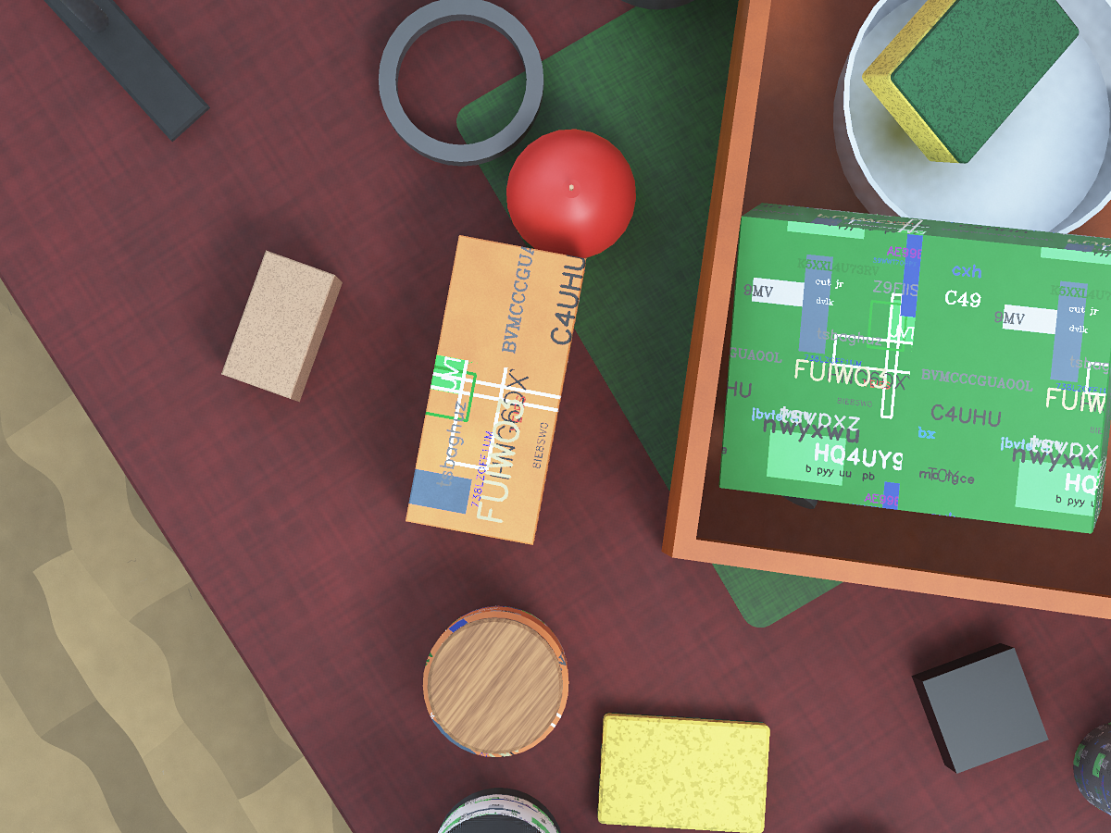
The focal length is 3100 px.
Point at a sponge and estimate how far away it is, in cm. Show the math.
Location: (683, 773)
Edges: (600, 767), (767, 778)
Size in the image = sqrt((767 - 600)^2 + (778 - 767)^2) = 167 px
Real size: about 9.6 cm
Depth = focal length * real size / size in the image = 3100 * 9.6 / 167 = 178.2 cm
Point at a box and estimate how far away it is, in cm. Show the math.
Location: (920, 366)
Edges: (906, 510), (935, 220)
Size in the image = sqrt((935 - 906)^2 + (510 - 220)^2) = 291 px
Real size: about 15.6 cm
Depth = focal length * real size / size in the image = 3100 * 15.6 / 291 = 166.2 cm
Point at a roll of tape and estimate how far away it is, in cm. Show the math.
Location: (443, 16)
Edges: (379, 83), (543, 83)
Size in the image = 543 - 379 = 164 px
Real size: about 9.5 cm
Depth = focal length * real size / size in the image = 3100 * 9.5 / 164 = 179.6 cm
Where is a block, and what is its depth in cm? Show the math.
Location: (979, 707)
Edges: (961, 657), (998, 757)
Size in the image = sqrt((998 - 961)^2 + (757 - 657)^2) = 107 px
Real size: about 6.0 cm
Depth = focal length * real size / size in the image = 3100 * 6.0 / 107 = 173.8 cm
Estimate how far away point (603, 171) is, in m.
1.753
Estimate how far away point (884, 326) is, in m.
1.646
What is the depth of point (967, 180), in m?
1.811
